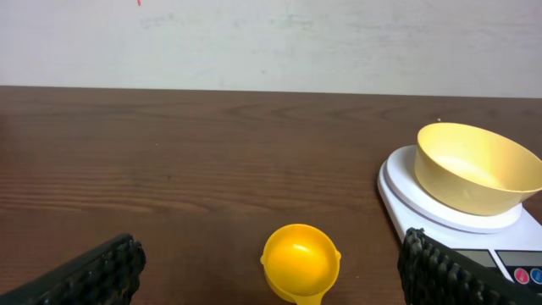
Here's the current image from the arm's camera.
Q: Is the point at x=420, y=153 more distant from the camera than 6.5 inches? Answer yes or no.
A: Yes.
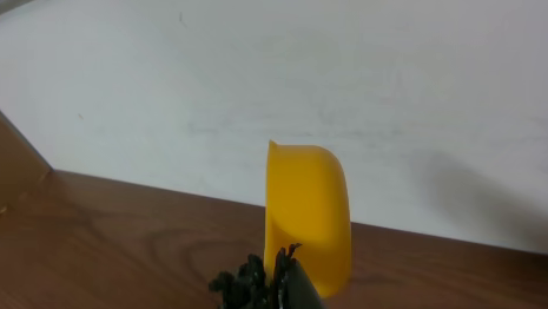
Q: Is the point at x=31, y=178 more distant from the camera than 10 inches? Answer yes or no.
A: Yes.
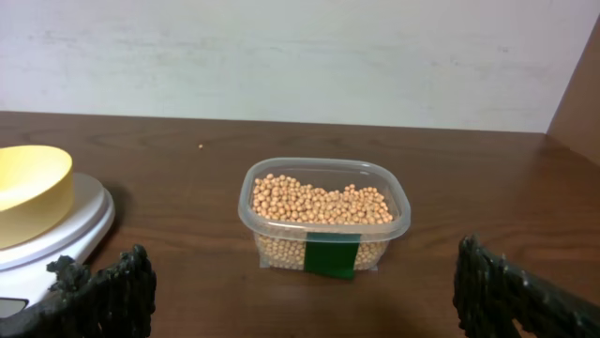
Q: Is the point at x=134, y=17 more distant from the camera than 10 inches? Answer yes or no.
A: Yes.
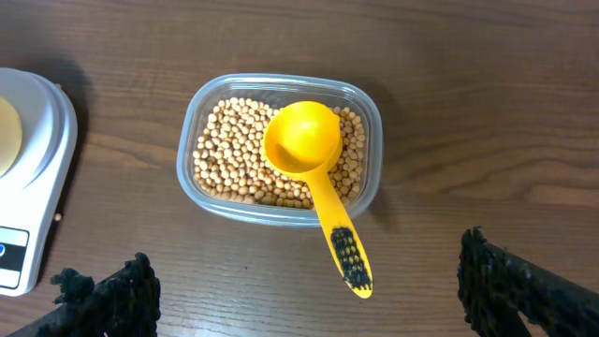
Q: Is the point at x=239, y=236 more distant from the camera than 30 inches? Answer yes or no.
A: No.
